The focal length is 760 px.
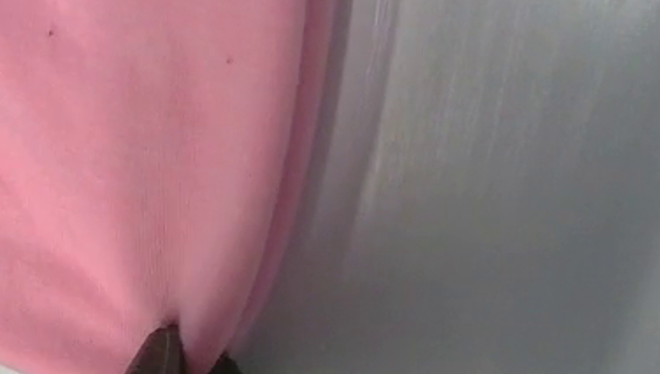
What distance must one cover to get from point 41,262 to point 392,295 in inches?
2.87

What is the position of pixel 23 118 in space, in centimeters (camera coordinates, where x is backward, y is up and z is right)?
(-13.7, 1.3, -5.7)

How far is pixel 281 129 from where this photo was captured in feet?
0.392

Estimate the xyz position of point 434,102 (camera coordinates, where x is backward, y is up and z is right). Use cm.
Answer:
(-11.3, 1.1, 1.4)

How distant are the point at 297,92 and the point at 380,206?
0.071 feet

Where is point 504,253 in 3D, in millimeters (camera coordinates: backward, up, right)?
(-115, -10, 25)

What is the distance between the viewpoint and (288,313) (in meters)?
0.135

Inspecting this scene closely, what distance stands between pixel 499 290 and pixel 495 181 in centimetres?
1.7

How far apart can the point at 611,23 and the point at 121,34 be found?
72mm

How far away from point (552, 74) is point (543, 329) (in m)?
0.037

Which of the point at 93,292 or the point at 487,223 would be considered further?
the point at 93,292

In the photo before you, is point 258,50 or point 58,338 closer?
point 258,50

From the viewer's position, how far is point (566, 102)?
0.106 m

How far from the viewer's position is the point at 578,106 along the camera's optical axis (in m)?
0.105

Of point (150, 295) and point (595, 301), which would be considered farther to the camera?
point (150, 295)

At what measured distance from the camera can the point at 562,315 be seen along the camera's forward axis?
11.4 centimetres

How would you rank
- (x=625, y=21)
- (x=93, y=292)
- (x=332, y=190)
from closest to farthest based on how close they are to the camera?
(x=625, y=21)
(x=332, y=190)
(x=93, y=292)

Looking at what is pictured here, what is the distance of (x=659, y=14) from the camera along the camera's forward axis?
0.099 meters

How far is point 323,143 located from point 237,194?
16mm

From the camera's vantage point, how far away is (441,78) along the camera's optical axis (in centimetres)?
11.2

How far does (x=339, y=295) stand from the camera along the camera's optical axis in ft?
0.423

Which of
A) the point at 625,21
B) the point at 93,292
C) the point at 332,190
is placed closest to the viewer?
the point at 625,21

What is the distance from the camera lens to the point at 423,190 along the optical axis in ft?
0.386
